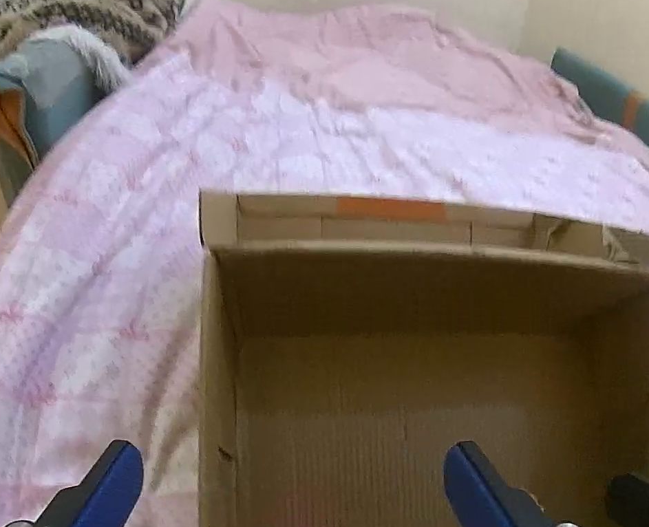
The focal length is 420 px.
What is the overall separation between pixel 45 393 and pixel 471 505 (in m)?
0.29

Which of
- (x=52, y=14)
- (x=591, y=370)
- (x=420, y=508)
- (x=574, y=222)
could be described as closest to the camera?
(x=420, y=508)

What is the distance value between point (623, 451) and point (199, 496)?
29.0 cm

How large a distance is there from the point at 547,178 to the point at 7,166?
83.0 cm

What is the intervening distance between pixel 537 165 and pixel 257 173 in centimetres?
54.5

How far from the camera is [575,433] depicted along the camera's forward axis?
0.856 feet

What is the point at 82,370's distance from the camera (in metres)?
0.27

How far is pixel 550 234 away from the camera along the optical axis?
0.37m

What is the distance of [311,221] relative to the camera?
1.205 feet

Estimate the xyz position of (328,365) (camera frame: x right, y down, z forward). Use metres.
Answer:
(0.003, 0.065, 0.266)

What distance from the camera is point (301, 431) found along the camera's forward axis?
0.24 m

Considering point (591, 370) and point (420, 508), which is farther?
point (591, 370)

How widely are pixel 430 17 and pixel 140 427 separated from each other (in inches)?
60.35

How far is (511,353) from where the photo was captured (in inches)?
11.23

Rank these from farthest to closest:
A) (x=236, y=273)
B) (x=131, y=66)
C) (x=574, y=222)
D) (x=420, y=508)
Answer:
(x=131, y=66) → (x=574, y=222) → (x=420, y=508) → (x=236, y=273)

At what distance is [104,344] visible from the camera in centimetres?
29.1

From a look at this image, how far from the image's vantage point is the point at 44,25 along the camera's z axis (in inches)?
16.52

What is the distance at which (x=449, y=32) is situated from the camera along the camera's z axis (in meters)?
1.27

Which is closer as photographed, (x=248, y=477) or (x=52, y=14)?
(x=248, y=477)

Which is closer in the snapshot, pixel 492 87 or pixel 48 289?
pixel 48 289

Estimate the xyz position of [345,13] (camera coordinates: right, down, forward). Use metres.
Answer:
(0.087, -0.864, 1.275)

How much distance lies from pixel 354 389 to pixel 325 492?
68 millimetres

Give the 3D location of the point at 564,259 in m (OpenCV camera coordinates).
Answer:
(0.129, -0.007, 0.203)
